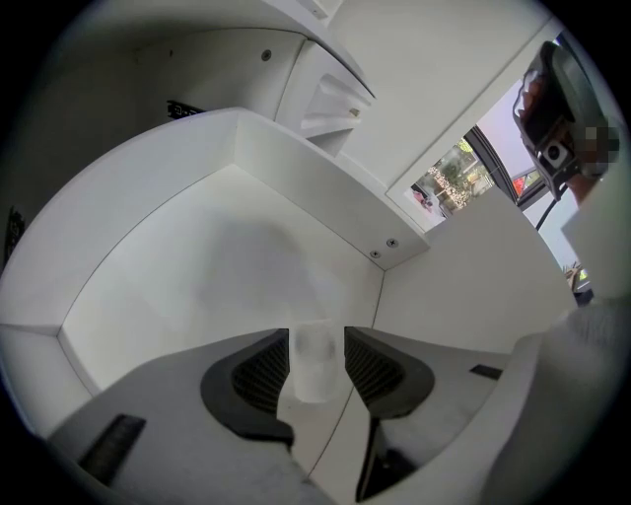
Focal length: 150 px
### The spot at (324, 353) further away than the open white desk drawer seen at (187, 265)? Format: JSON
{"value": true}

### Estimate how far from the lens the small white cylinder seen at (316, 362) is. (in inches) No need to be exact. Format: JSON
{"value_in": 5}

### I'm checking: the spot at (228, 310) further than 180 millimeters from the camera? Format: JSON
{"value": false}

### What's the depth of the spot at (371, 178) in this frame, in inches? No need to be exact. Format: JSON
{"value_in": 31}

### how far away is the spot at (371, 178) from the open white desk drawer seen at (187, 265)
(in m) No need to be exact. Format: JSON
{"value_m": 0.93}

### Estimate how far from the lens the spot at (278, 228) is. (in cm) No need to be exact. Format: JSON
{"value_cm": 16}

